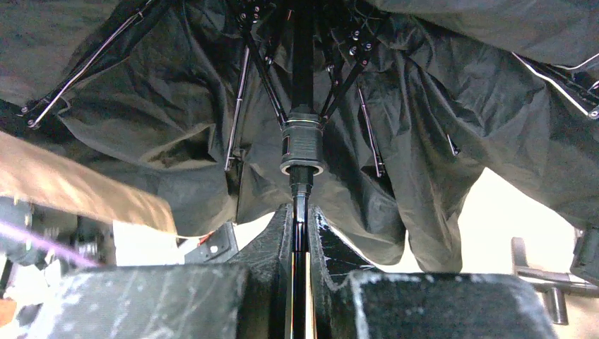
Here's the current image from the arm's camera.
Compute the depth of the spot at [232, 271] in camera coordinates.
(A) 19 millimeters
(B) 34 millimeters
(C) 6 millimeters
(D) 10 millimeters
B
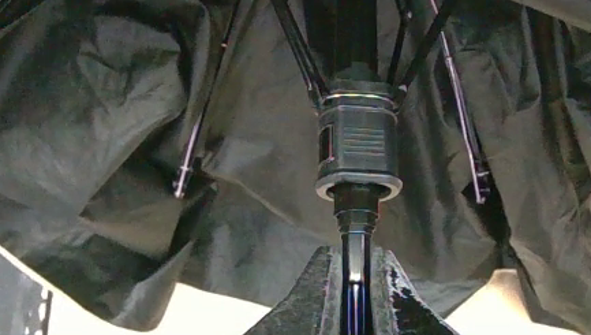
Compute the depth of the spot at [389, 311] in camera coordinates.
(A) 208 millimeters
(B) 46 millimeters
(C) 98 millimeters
C
